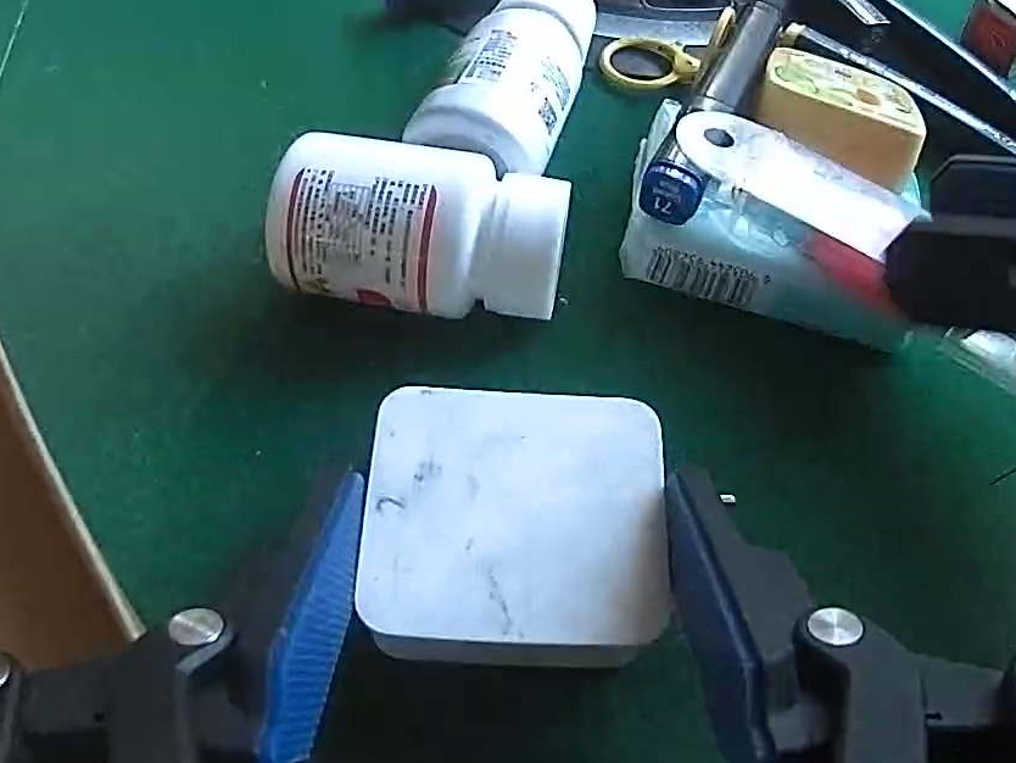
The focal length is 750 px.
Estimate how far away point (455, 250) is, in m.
0.143
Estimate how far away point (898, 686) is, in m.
0.062
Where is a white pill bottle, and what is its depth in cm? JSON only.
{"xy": [504, 96], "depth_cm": 16.8}
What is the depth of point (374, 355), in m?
0.164
